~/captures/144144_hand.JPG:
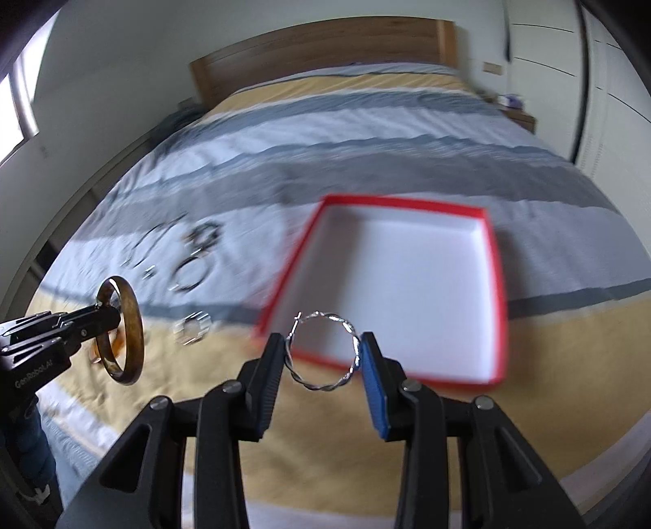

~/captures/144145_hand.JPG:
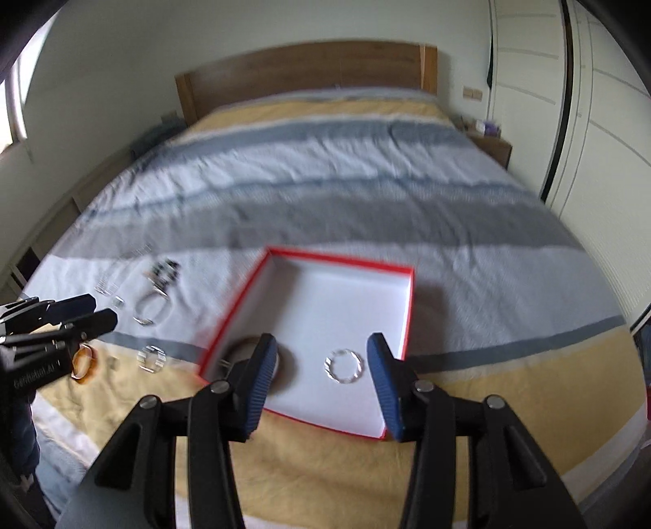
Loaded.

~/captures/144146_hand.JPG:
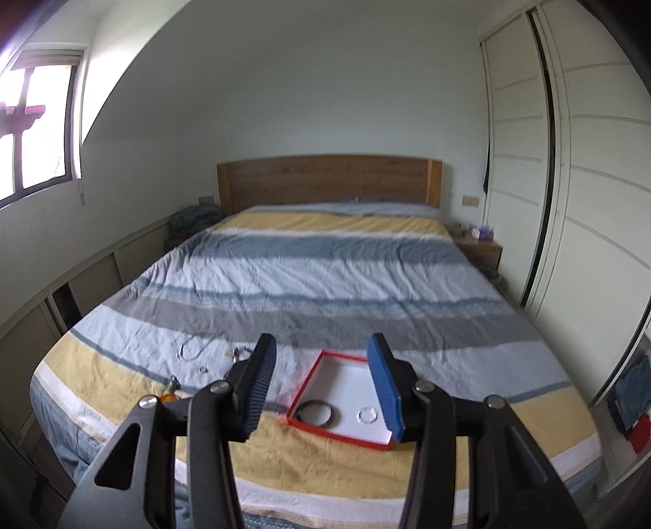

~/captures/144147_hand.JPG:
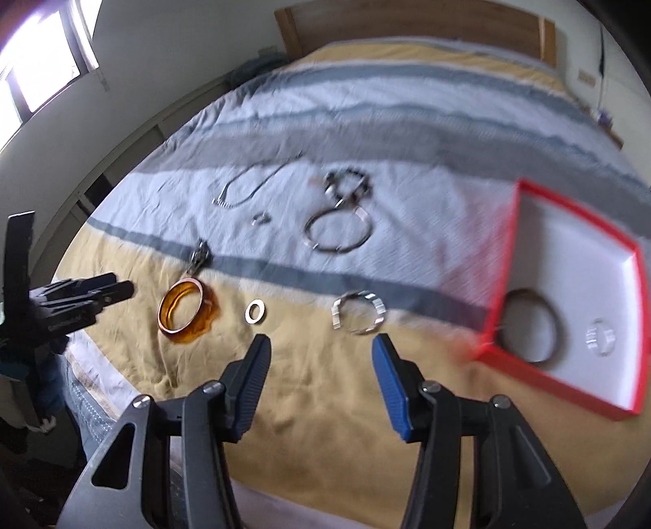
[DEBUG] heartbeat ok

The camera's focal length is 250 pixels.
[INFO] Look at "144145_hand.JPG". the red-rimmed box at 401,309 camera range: 11.8 in
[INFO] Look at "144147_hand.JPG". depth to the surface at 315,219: 10.6 in
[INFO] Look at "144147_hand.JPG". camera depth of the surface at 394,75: 24.0 in
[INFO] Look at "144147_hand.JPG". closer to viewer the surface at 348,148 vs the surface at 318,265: the surface at 318,265
